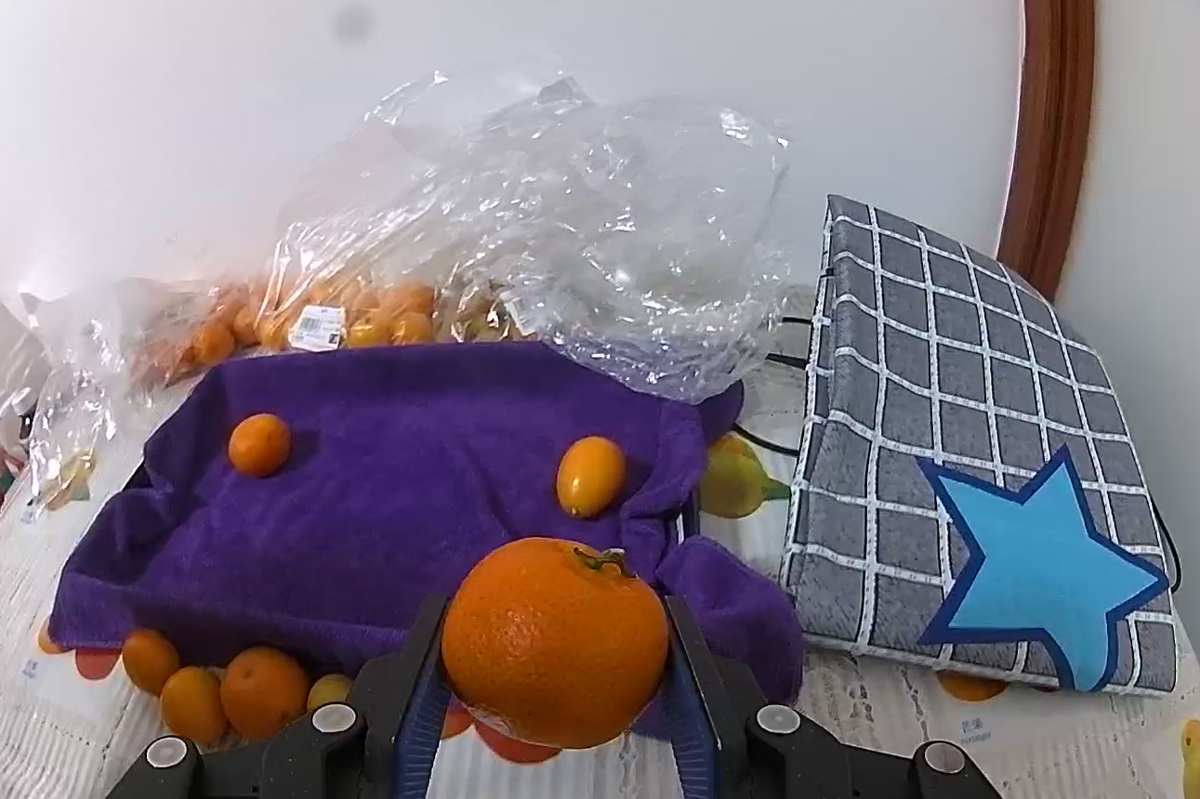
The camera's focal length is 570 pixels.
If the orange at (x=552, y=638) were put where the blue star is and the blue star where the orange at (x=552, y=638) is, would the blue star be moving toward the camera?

yes

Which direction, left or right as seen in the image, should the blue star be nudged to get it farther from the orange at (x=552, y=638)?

right

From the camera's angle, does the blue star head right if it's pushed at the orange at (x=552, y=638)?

no

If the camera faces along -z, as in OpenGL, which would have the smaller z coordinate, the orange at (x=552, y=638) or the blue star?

the blue star

